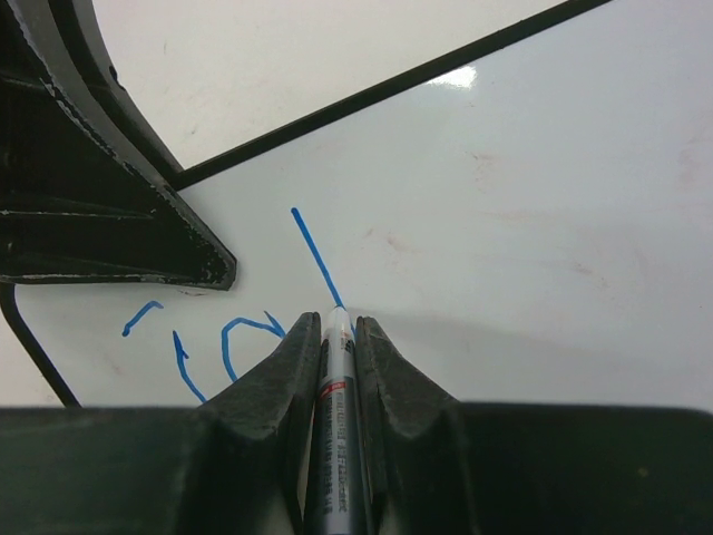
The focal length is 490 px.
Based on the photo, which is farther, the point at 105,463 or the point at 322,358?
the point at 322,358

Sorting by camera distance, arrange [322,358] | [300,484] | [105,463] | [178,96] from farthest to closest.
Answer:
1. [178,96]
2. [322,358]
3. [300,484]
4. [105,463]

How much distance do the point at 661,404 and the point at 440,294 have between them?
0.339 ft

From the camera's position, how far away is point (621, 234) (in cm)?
17.7

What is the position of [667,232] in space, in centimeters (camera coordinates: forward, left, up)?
(17.6, -11.3, 1.3)

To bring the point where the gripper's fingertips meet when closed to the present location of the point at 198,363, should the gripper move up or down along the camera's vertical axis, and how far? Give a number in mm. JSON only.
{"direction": "down", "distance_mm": 20}

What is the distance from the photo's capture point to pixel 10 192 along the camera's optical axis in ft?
0.484

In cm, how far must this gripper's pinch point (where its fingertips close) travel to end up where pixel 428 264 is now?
5.1

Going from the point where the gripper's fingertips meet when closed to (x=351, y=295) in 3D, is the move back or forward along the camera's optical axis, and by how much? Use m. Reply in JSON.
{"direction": "forward", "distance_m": 0.037}

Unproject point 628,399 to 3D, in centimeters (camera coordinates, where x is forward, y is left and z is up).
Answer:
(19.6, -11.0, -5.3)

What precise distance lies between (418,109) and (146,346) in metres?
0.138

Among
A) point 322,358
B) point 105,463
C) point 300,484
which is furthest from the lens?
point 322,358

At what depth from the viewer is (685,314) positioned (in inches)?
7.33

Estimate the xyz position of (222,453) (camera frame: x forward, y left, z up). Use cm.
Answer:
(4.0, 1.1, -1.6)

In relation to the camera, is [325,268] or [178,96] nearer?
[325,268]

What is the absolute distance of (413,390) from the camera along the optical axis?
8.7 centimetres

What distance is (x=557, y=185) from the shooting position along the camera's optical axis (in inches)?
6.83

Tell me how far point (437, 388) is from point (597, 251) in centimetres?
12.0

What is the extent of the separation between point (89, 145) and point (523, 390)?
17.7cm

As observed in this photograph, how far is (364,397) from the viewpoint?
90mm

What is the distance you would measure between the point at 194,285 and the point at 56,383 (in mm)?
77

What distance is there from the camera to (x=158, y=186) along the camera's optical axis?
0.160 metres

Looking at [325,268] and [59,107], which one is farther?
[325,268]

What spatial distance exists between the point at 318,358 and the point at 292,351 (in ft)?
0.037

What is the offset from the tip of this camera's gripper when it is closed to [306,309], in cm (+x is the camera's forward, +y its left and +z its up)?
(3.8, 1.3, 0.2)

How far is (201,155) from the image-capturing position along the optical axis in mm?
461

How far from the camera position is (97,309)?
0.616 feet
